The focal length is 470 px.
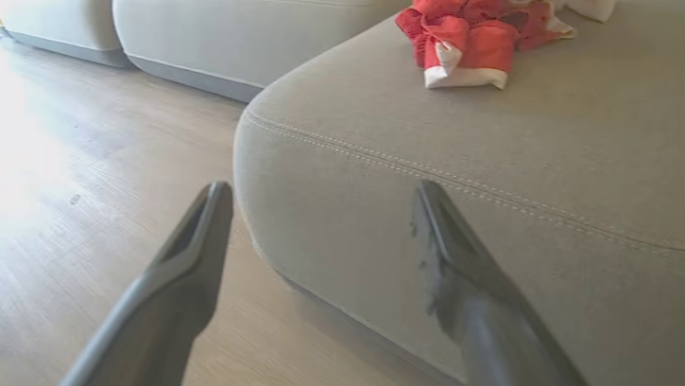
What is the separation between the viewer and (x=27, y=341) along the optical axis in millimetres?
770

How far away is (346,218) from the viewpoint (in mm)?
482

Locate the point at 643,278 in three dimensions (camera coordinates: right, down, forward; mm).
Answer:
(201, 57, 317)

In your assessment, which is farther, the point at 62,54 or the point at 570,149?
the point at 62,54

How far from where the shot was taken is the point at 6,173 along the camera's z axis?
4.031 ft

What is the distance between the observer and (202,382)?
669 millimetres

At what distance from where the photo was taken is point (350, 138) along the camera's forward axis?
46.3 centimetres

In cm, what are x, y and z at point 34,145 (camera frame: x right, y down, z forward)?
(-91.6, -14.0, 134.7)

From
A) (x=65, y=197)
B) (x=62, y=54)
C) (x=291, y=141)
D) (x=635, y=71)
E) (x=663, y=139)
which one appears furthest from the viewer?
(x=62, y=54)

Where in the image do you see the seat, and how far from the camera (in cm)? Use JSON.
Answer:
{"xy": [584, 154], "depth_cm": 36.0}

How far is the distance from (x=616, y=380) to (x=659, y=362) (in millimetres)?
36

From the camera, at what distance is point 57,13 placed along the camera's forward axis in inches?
67.62

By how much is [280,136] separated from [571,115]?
0.971 feet

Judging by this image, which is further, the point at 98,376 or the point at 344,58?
the point at 344,58

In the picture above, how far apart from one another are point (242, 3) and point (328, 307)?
0.774 m

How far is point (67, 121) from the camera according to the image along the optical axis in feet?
4.757

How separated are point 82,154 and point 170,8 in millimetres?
474

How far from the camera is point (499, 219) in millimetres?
370
